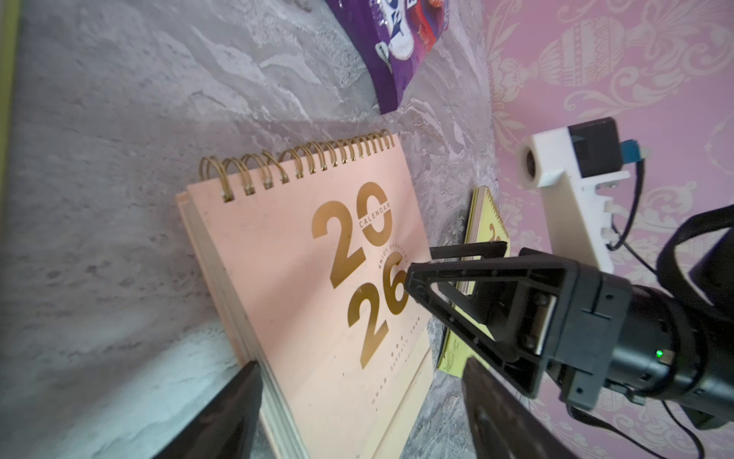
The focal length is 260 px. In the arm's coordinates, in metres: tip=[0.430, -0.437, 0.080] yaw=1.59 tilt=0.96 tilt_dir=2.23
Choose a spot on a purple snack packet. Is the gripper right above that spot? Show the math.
Purple snack packet: pixel (393, 29)
Going straight down, the gripper lands at: (320, 351)
Offset right in the picture: about 0.065 m
Offset up in the picture: about 0.175 m
Picture right, in the arm's axes = (cos(yaw), sin(yaw)) = (cos(1.59), sin(1.59)) = (-0.019, 1.000)
Picture up, in the arm's axes = (-sin(yaw), cos(yaw)) = (-1.000, -0.019)
Move = offset right * picture right + offset up * picture up = 0.065 * (-0.019, 1.000) + 0.175 * (-1.000, -0.019) = (-0.176, 0.062) m
Target = tip + move = (0.430, -0.437) + (-0.176, 0.062) = (0.254, -0.375) m
Distance to move = sqrt((-0.176)^2 + 0.062^2) = 0.187 m
Lined up (within 0.02 m)? 0.187 >= 0.02, so no
